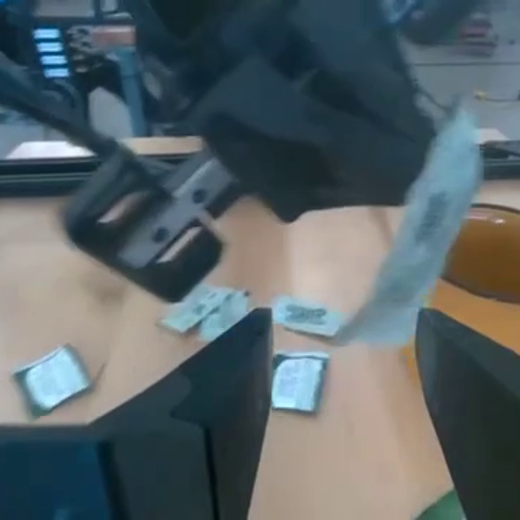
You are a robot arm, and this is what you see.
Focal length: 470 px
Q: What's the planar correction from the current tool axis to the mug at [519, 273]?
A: right 5.4 in; down 2.6 in
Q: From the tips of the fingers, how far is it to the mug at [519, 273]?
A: 10.0 in
